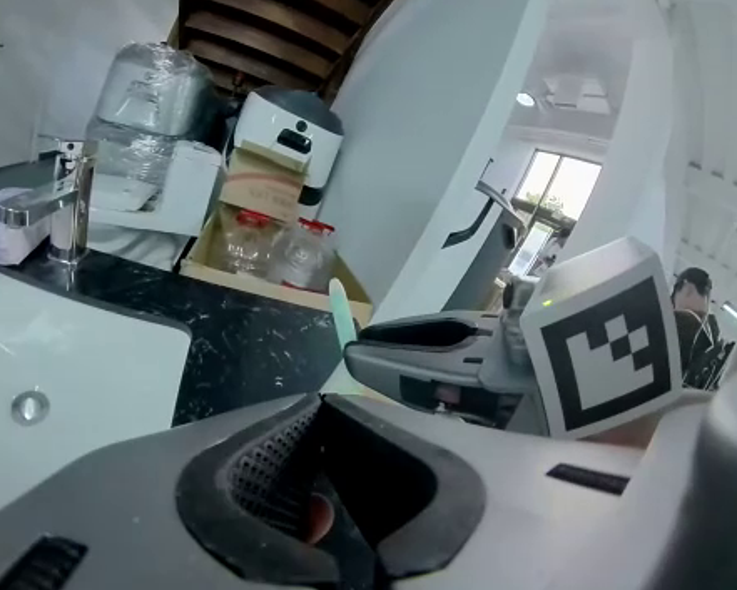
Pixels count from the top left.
Q: Between pixel <462, 264> and pixel <458, 61>, how far is it in m?
A: 0.88
Q: the depth at pixel <112, 114> in m?
A: 0.63
Q: What's the camera's distance to pixel <528, 251> in m?
A: 6.13
Q: Find the distance between pixel <341, 109> and the camera. (Unit: m)
A: 1.69
Q: How far is pixel <106, 164> from me, looking through this camera in m?
A: 0.74
Q: Looking at this photo, what's the depth of pixel <462, 264> in m?
A: 1.24
